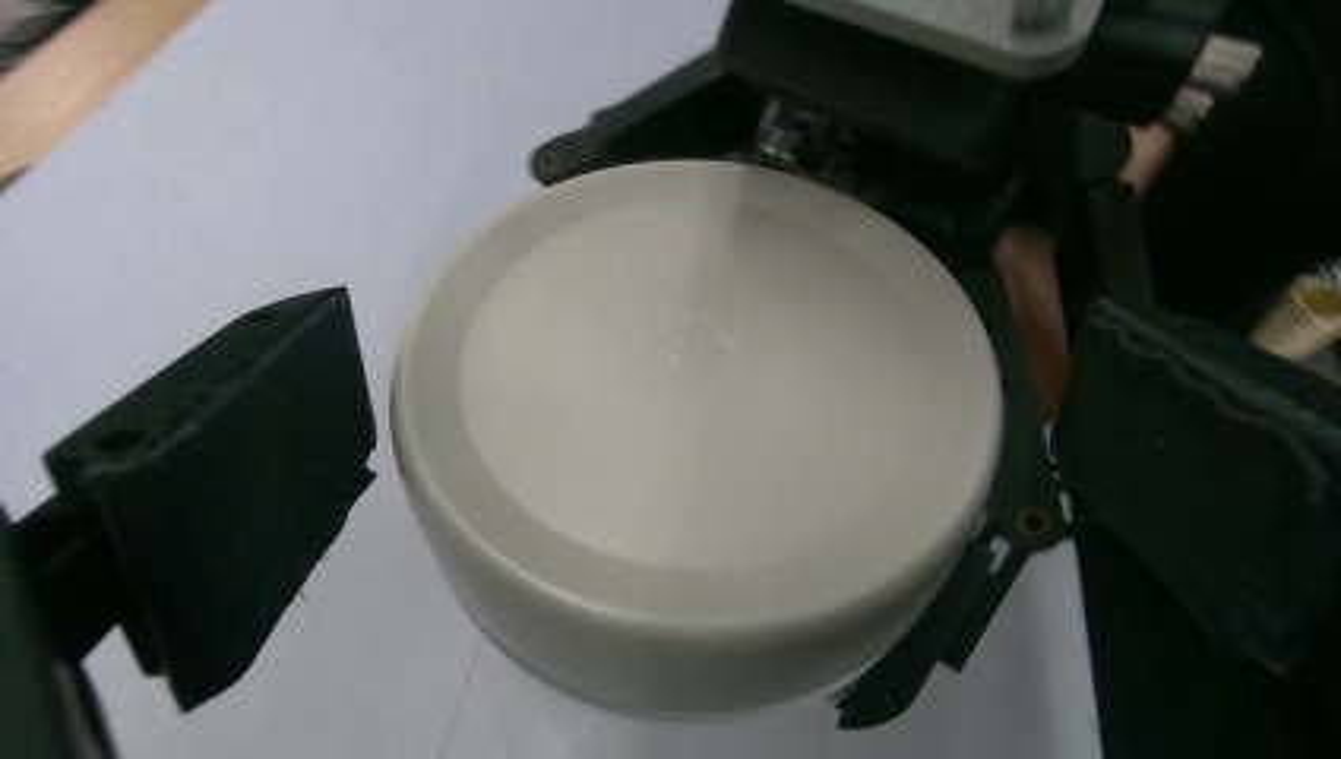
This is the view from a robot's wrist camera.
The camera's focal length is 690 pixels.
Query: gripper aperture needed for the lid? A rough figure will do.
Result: 3in.
